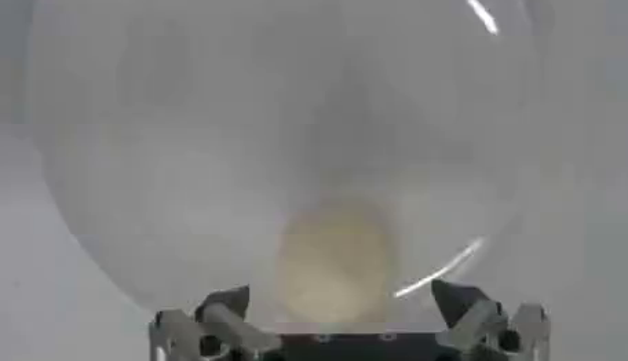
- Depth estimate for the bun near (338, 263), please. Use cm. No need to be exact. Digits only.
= 32
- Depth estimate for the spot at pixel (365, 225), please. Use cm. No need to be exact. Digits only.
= 32
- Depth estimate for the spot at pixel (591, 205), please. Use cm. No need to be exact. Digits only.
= 35
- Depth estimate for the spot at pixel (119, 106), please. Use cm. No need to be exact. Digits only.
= 27
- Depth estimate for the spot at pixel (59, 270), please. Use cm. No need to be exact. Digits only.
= 29
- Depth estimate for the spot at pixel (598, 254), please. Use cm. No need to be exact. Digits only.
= 36
